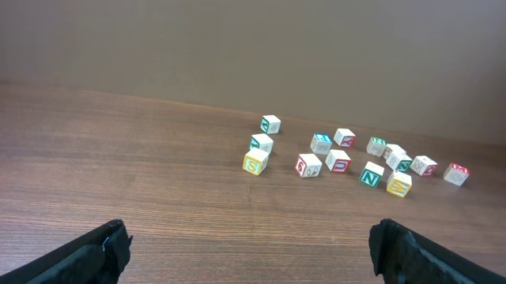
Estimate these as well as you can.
1. From the wrist camera, does the pale wooden cube @ x=308, y=166 show up left or right of the gripper?
[A] left [B] right
B
